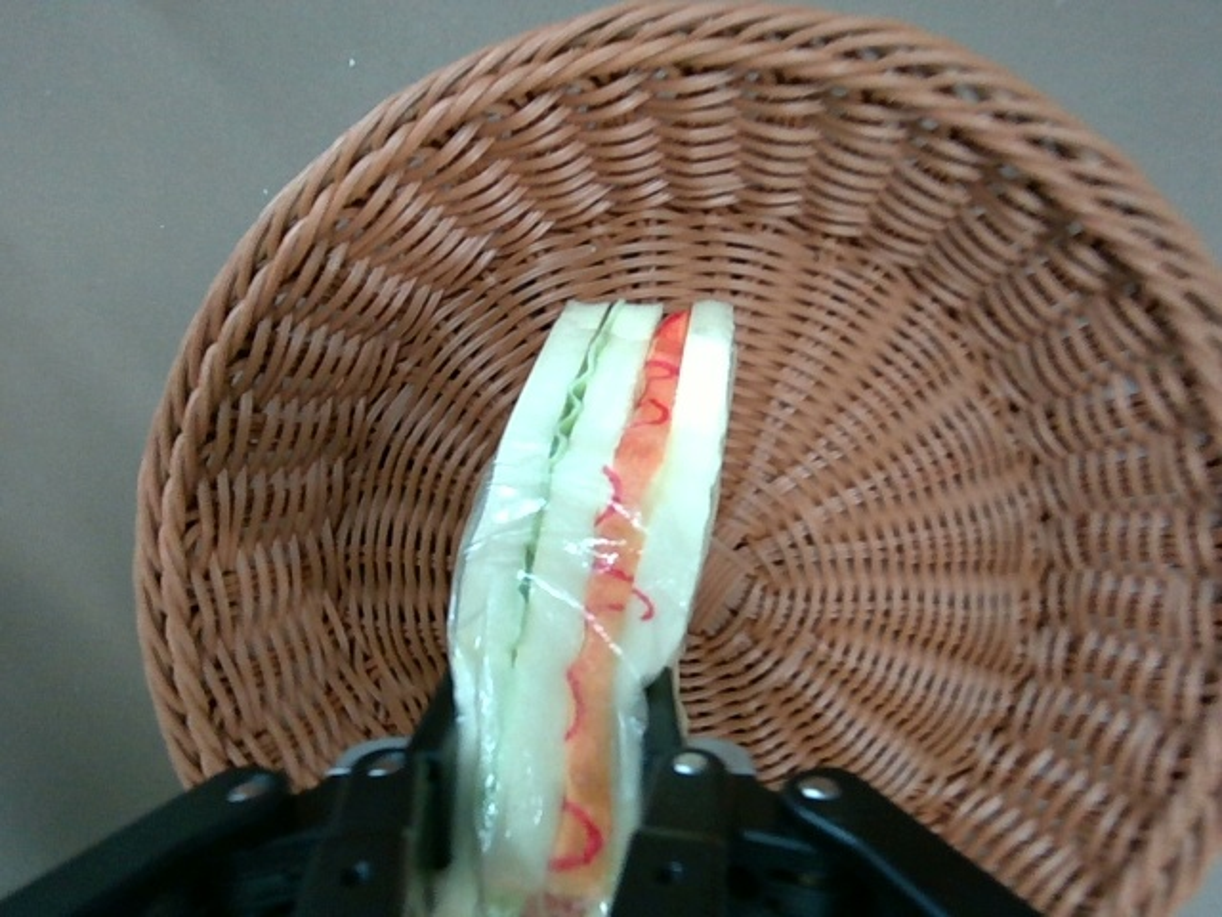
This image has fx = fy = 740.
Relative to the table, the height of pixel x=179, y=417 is 5.2 cm.
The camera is 23.5 cm above the table.
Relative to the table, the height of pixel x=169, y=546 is 5.2 cm.
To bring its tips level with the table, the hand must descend 8.1 cm.
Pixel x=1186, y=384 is 5.0 cm above the table.
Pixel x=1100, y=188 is 5.3 cm above the table.
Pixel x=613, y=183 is 1.9 cm above the table.
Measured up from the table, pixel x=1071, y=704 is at 2.5 cm.
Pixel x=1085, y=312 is 3.9 cm above the table.
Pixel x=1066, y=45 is 0.0 cm above the table.
